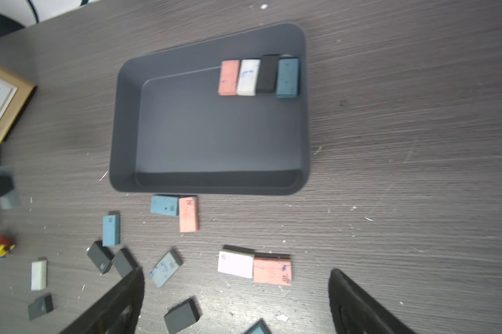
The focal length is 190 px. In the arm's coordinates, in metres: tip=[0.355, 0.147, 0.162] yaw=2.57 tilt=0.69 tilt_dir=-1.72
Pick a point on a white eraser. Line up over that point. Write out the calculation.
White eraser: pixel (235, 264)
Where the gripper would land: (280, 233)
Gap right in the image ≈ -0.054 m
Gap up in the image ≈ -0.037 m
Image right, in the arm's axes = (cos(yaw), sin(yaw)) = (cos(2.57), sin(2.57)) = (-0.841, 0.541)
Image up, in the arm's axes = (-sin(yaw), cos(yaw)) = (-0.541, -0.841)
Move = gap right × image right + gap up × image up = -0.054 × (-0.841, 0.541) + (-0.037) × (-0.541, -0.841) = (0.065, 0.002) m
New position = tip + move = (0.355, 0.147) + (0.065, 0.002) = (0.420, 0.149) m
Length of the move = √(0.065² + 0.002²) = 0.065 m
Lined up before moving (within 0.02 m)? 0.065 ≥ 0.02, so no
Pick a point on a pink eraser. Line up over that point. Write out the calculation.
Pink eraser: pixel (188, 214)
Where the gripper would land: (280, 233)
Gap right in the image ≈ -0.123 m
Gap up in the image ≈ 0.018 m
Image right, in the arm's axes = (cos(yaw), sin(yaw)) = (cos(2.57), sin(2.57)) = (-0.841, 0.541)
Image up, in the arm's axes = (-sin(yaw), cos(yaw)) = (-0.541, -0.841)
Move = gap right × image right + gap up × image up = -0.123 × (-0.841, 0.541) + 0.018 × (-0.541, -0.841) = (0.094, -0.082) m
New position = tip + move = (0.355, 0.147) + (0.094, -0.082) = (0.449, 0.065) m
Length of the move = √(0.094² + (-0.082)²) = 0.125 m
Lined up before moving (within 0.02 m)? 0.125 ≥ 0.02, so no
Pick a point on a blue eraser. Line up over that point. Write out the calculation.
Blue eraser: pixel (164, 204)
Where the gripper would land: (280, 233)
Gap right in the image ≈ -0.163 m
Gap up in the image ≈ 0.030 m
Image right, in the arm's axes = (cos(yaw), sin(yaw)) = (cos(2.57), sin(2.57)) = (-0.841, 0.541)
Image up, in the arm's axes = (-sin(yaw), cos(yaw)) = (-0.541, -0.841)
Move = gap right × image right + gap up × image up = -0.163 × (-0.841, 0.541) + 0.030 × (-0.541, -0.841) = (0.121, -0.113) m
New position = tip + move = (0.355, 0.147) + (0.121, -0.113) = (0.476, 0.034) m
Length of the move = √(0.121² + (-0.113)²) = 0.166 m
Lined up before moving (within 0.02 m)? 0.166 ≥ 0.02, so no
